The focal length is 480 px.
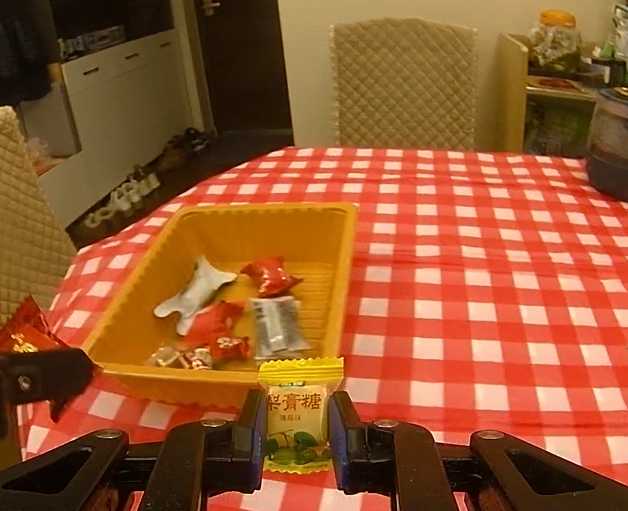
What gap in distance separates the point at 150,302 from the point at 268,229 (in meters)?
0.16

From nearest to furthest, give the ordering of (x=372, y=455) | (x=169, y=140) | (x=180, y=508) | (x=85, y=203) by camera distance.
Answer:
(x=180, y=508) < (x=372, y=455) < (x=85, y=203) < (x=169, y=140)

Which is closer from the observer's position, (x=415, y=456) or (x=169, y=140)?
(x=415, y=456)

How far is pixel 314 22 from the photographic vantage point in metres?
1.50

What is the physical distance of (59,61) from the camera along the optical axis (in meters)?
2.04

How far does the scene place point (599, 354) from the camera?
38.7 cm

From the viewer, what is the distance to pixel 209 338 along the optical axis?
16.97 inches

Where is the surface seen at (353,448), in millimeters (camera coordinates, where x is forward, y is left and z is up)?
(97, -9, -42)

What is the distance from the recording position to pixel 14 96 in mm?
1921

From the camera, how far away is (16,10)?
177.7cm

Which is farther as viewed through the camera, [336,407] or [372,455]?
[336,407]

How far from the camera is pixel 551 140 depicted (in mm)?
1439

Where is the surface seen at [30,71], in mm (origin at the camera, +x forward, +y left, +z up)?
(1920, 1373, 929)

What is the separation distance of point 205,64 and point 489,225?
316.6cm

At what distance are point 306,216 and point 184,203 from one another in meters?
0.28

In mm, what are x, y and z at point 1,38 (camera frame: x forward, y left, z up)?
(1718, 1446, 1051)

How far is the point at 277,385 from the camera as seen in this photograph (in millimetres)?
144

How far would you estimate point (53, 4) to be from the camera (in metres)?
1.93

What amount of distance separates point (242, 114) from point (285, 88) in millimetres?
423

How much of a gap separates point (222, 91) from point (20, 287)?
2750 mm

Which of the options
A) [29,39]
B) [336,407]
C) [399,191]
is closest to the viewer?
[336,407]

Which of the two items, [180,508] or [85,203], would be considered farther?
[85,203]

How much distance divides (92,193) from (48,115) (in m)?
0.51
